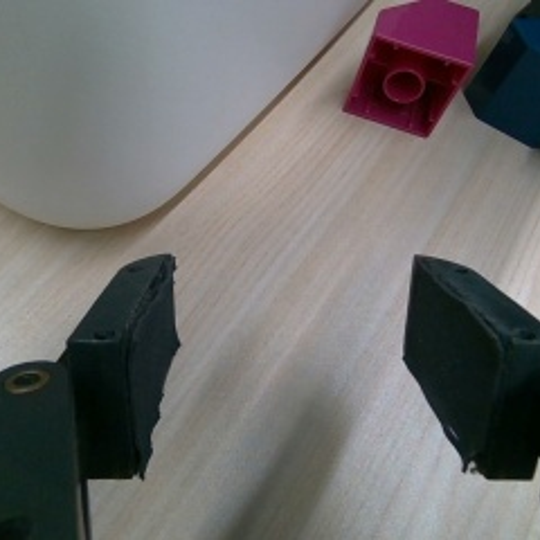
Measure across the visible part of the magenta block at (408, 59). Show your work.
Actual size ≈ 3.0 cm
Edge pixels: (369, 45), (462, 80)
Size in pixels = √((462 - 369)² + (80 - 45)²) = 99 px
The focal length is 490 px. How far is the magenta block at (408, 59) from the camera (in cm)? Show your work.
Distance = focal length × actual size / size in pixels = 490 × 3.0 / 99 = 14.8 cm
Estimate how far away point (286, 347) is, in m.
0.13
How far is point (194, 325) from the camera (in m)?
0.13
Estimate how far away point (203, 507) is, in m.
0.11
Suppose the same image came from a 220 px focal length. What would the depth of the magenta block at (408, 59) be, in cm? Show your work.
Distance = focal length × actual size / size in pixels = 220 × 3.0 / 99 = 6.7 cm
